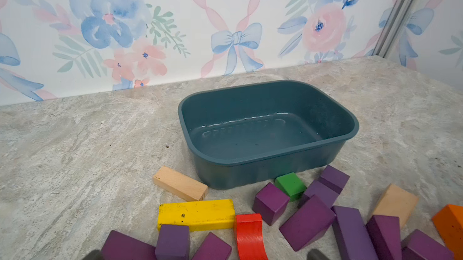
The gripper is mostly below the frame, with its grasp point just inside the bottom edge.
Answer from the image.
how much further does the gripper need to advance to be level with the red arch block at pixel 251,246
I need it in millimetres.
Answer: Roughly 86 millimetres.
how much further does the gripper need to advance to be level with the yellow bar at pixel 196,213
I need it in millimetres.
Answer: Roughly 120 millimetres.
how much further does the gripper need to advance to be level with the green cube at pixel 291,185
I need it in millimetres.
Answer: Roughly 156 millimetres.
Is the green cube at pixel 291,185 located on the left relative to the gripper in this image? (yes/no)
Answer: No.
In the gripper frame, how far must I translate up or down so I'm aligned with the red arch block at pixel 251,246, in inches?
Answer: 4.2 inches down.
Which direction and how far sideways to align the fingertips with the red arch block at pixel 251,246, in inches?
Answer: 1.8 inches to the right.
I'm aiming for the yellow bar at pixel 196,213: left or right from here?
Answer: Left.
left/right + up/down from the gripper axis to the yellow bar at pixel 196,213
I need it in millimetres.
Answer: 12 millimetres to the left and 97 millimetres down.
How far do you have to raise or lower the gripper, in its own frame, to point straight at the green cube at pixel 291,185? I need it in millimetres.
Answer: 87 millimetres down.
